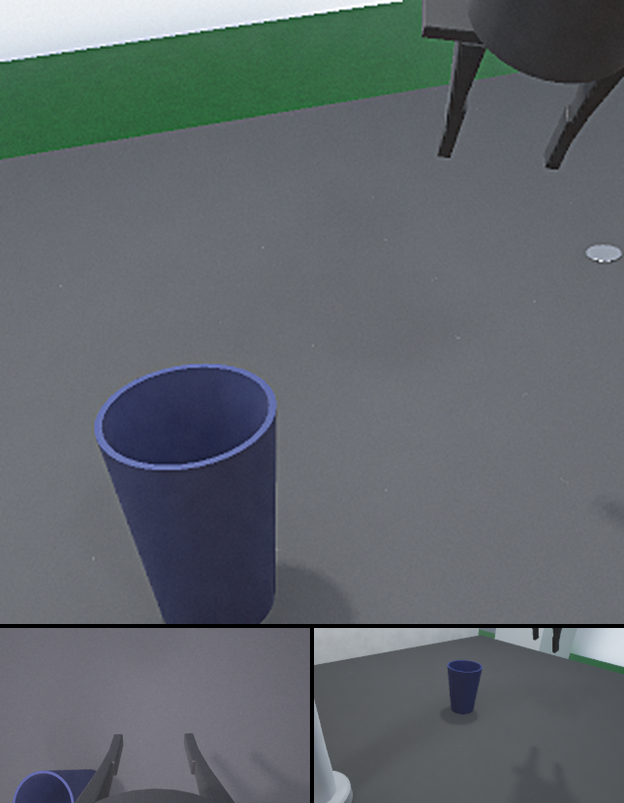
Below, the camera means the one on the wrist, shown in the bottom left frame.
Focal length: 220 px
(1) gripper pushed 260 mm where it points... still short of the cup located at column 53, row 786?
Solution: No.
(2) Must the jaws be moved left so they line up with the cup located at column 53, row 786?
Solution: Yes.
